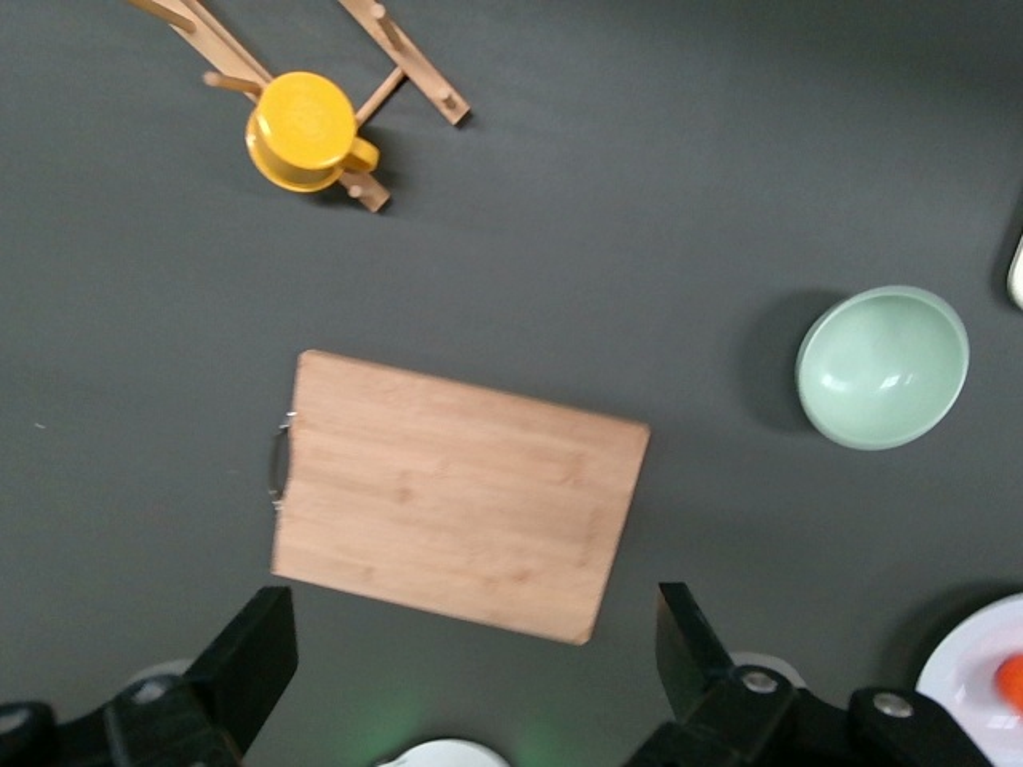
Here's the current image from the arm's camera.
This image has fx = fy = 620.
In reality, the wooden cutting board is 33.0 centimeters wide.
